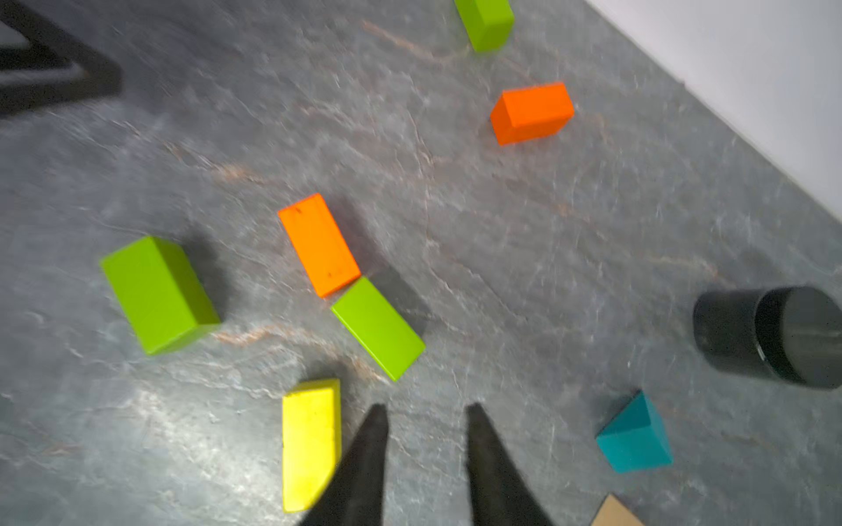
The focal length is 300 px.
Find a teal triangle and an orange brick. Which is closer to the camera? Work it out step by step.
Teal triangle: at (635, 432), depth ≈ 22.1 cm
Orange brick: at (531, 113), depth ≈ 25.2 cm
Comparison: 22.1 < 25.2
Answer: teal triangle
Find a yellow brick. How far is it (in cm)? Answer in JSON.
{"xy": [311, 444], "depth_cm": 17.6}
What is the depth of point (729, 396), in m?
0.268
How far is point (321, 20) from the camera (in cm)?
26.7
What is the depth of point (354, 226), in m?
0.236
